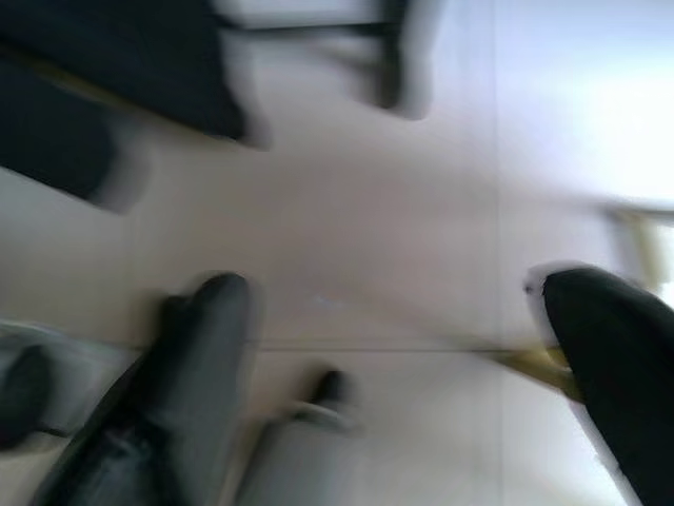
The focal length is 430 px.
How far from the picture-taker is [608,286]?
8.2cm

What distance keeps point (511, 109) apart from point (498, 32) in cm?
12.1

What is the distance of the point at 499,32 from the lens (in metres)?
0.658

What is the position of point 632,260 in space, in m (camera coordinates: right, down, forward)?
(0.450, 0.019, 0.648)

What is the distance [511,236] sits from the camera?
26.05 inches

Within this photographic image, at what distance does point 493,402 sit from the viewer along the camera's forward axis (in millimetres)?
658

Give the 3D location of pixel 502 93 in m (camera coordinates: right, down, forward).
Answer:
(0.256, -0.240, 0.659)

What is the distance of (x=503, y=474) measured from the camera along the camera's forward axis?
0.652 metres

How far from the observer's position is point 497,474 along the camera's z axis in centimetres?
65.3

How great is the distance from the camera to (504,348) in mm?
659

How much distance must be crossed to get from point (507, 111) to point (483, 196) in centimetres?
13.6

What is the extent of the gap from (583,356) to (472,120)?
2.092 ft

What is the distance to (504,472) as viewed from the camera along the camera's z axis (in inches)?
25.69

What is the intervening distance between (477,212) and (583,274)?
603 millimetres

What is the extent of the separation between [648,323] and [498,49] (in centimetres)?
69.7

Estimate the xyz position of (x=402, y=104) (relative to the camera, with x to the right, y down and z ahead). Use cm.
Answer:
(10.3, -22.4, 66.8)

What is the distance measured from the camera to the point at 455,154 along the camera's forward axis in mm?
665
